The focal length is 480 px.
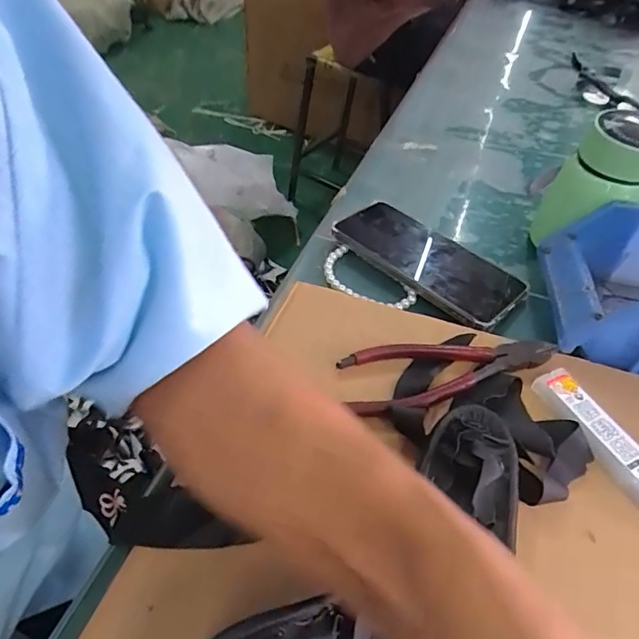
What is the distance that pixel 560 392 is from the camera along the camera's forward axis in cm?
31.3

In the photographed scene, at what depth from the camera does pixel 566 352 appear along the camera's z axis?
1.136ft

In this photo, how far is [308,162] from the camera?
6.686 feet

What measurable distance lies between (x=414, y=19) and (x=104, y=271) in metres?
1.369

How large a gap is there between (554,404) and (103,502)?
0.380 m

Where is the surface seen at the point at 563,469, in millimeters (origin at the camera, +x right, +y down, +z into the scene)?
(143, 89, 283)

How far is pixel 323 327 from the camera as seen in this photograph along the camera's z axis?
406 mm

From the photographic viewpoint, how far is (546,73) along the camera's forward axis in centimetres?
85.9

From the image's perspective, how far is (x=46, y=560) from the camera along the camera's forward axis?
32.6 cm

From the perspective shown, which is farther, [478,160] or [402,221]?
[478,160]

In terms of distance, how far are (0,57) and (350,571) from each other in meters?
0.204

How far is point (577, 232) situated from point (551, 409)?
16.7cm

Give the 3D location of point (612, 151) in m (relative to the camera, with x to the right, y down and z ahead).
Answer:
(0.228, -0.131, 0.375)

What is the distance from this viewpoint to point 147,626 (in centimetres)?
22.9

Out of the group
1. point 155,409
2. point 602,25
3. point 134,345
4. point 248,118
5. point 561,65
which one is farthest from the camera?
point 248,118

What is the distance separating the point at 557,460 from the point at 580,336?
0.096 meters

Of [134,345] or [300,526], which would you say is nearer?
[300,526]

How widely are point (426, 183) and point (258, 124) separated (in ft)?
7.162

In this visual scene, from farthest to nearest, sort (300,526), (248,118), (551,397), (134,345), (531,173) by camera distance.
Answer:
(248,118), (531,173), (551,397), (134,345), (300,526)

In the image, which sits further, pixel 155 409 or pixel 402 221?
pixel 402 221

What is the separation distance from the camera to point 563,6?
128.1 centimetres

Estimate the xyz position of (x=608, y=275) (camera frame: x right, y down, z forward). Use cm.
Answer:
(25.3, -3.8, 42.1)

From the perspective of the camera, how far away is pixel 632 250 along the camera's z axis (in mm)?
400
